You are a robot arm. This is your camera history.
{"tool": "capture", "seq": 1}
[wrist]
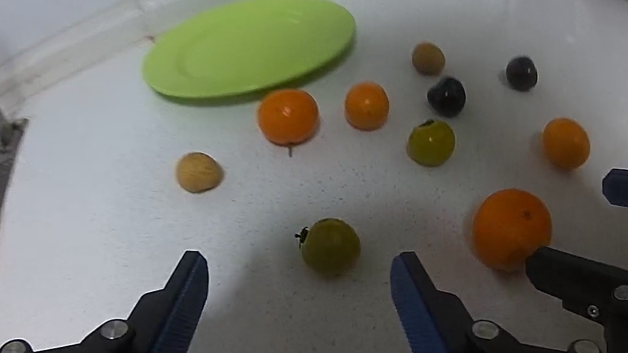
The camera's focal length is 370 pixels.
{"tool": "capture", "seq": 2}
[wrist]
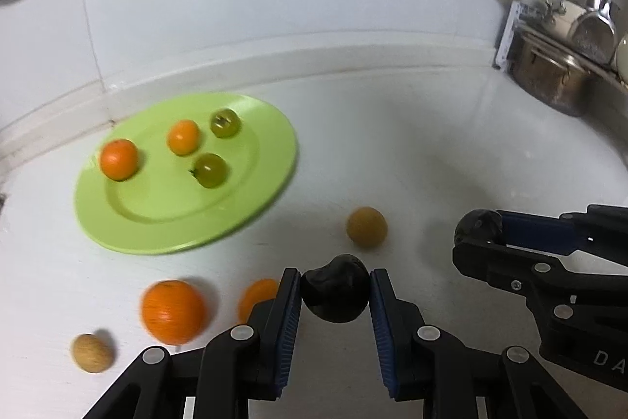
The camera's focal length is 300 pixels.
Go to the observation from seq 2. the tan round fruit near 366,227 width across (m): 0.030
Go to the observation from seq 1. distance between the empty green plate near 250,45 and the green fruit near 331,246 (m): 0.265
